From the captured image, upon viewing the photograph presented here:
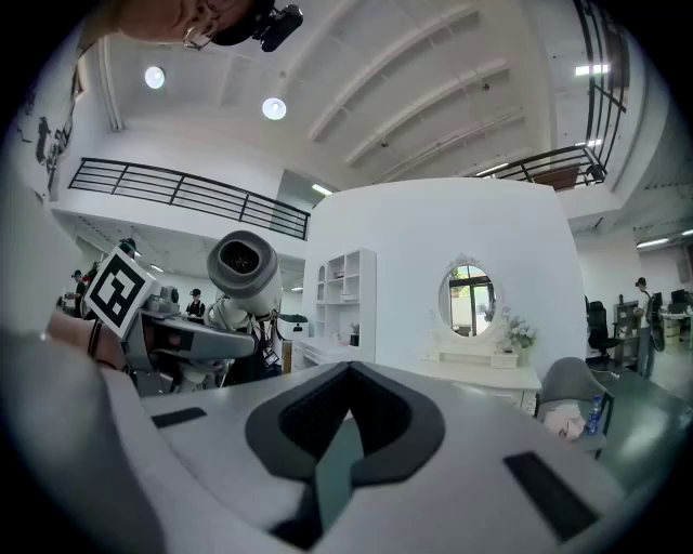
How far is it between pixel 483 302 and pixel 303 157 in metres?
5.757

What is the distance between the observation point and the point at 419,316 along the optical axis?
1413mm

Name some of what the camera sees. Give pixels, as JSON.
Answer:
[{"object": "hair dryer", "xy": [244, 265]}]

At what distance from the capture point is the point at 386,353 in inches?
64.17

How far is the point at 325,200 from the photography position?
3514mm

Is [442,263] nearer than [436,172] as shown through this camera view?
Yes

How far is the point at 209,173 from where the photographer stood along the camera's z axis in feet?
9.267

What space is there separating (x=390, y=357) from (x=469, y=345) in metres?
0.797

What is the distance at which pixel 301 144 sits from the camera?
14.049ft

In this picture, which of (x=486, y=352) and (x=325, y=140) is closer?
(x=486, y=352)

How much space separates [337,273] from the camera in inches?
87.00

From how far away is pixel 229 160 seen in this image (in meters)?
3.149

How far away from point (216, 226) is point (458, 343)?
4188 millimetres

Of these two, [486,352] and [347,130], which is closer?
[486,352]

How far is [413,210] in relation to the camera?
5.436ft

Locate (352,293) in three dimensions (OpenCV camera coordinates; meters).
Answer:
(0.048, 0.159, 1.893)

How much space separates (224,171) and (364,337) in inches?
191.81

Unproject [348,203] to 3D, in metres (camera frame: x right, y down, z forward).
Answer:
(-0.004, -1.340, 2.716)
